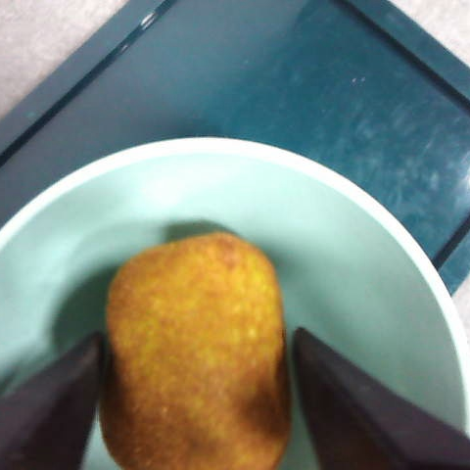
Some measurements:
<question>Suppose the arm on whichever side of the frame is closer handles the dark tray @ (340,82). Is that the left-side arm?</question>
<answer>No</answer>
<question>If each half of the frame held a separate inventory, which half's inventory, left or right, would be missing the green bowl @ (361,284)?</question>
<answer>Left</answer>
